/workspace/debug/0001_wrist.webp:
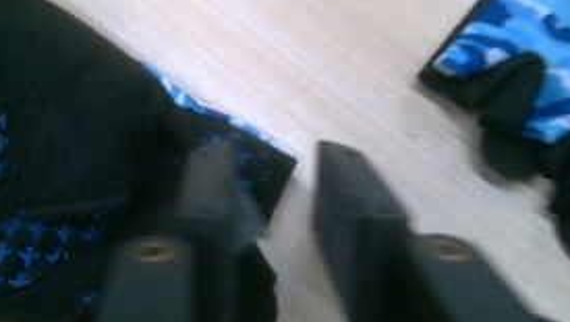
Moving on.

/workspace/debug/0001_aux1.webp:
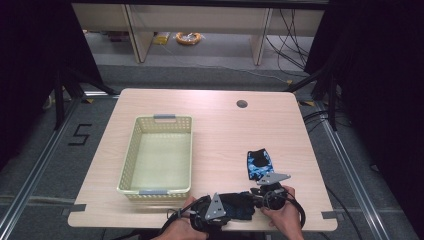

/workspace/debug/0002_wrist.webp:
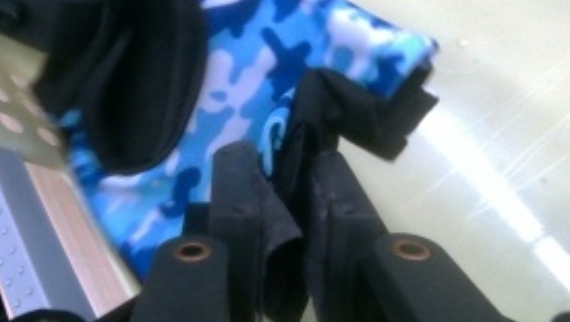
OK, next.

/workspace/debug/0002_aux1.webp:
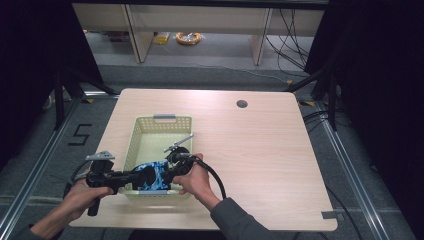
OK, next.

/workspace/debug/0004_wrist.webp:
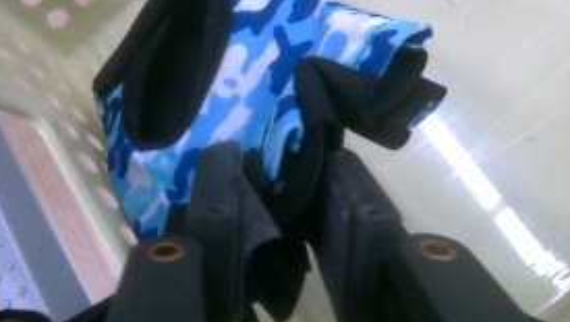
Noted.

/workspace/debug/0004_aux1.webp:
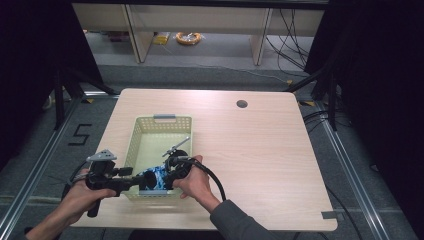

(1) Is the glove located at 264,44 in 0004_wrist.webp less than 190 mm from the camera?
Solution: Yes.
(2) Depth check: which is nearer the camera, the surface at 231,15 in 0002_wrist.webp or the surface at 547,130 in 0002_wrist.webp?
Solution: It looks like the surface at 231,15 in 0002_wrist.webp is nearer.
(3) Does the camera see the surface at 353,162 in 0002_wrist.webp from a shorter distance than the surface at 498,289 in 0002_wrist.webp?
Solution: No.
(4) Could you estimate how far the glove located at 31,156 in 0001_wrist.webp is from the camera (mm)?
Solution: Depth: 101 mm.
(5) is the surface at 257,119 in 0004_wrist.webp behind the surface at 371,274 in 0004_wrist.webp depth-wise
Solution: Yes.
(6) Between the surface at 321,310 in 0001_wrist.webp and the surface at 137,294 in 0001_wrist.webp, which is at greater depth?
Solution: The surface at 321,310 in 0001_wrist.webp, it's more distant.
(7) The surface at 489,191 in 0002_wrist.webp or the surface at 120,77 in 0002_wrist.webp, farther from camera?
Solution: The surface at 489,191 in 0002_wrist.webp is further.
